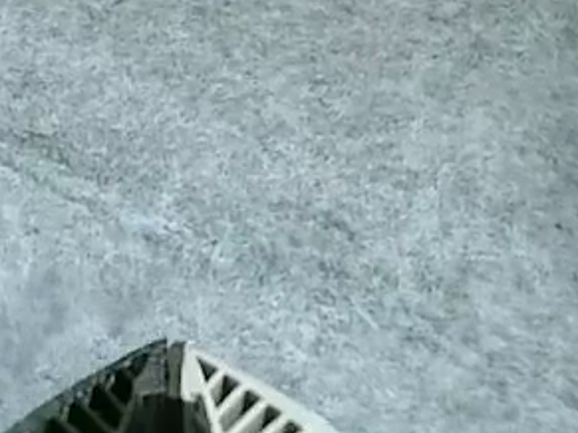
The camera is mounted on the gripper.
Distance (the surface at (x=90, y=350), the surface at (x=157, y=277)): 2.0 centimeters
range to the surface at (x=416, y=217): 19.2 centimeters
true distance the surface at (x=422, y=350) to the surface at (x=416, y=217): 3.0 centimeters
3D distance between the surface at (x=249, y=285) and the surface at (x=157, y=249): 2.0 centimeters
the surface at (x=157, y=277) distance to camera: 17.5 centimeters
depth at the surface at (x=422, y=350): 17.7 centimeters
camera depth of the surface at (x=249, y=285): 17.7 centimeters
